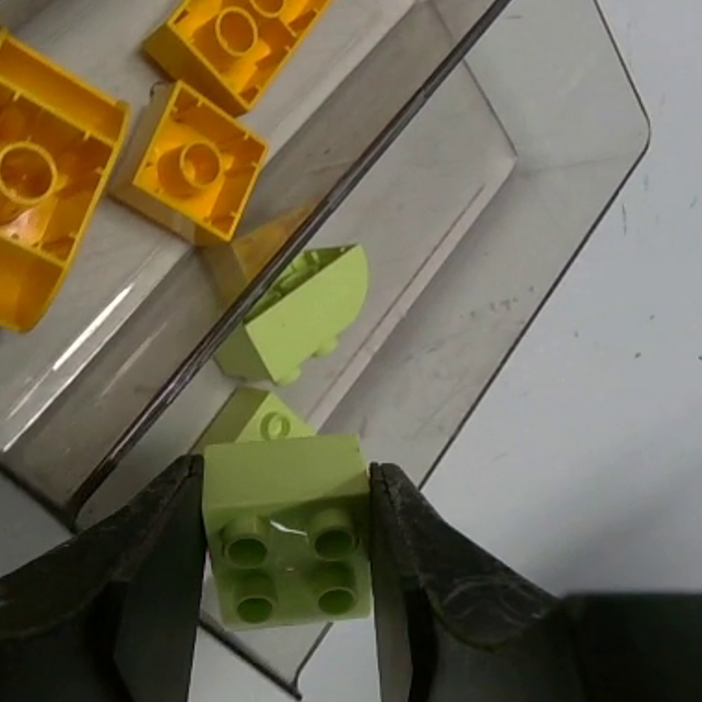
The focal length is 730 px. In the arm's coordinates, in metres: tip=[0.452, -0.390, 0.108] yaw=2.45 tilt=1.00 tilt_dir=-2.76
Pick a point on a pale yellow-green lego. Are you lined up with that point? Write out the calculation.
Pale yellow-green lego: at (288, 534)
Going straight down, the gripper lands at: (289, 477)
Error right in the picture ≈ -0.006 m
Error up in the picture ≈ -0.009 m
Picture right, in the arm's axes = (cos(yaw), sin(yaw)) = (cos(2.45), sin(2.45)) = (-0.770, 0.638)
Picture up, in the arm's axes = (-sin(yaw), cos(yaw)) = (-0.638, -0.770)
Move = error right × picture right + error up × picture up = -0.006 × (-0.770, 0.638) + (-0.009) × (-0.638, -0.770) = (0.010, 0.003) m
New position = tip + move = (0.452, -0.390) + (0.010, 0.003) = (0.462, -0.387) m
Distance to move = √(0.010² + 0.003²) = 0.010 m
Lined up (within 0.02 m)? 0.010 < 0.02, so yes
